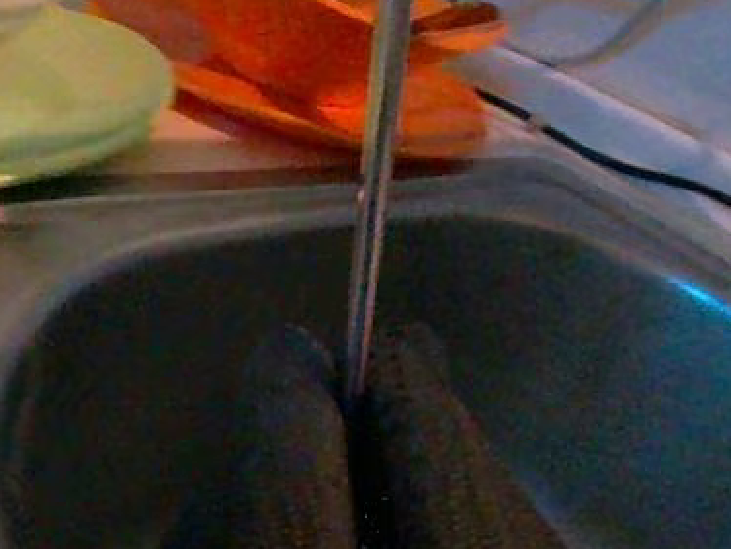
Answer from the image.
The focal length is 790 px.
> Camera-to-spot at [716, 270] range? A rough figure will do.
about 39 cm
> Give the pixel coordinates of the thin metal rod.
[382, 100]
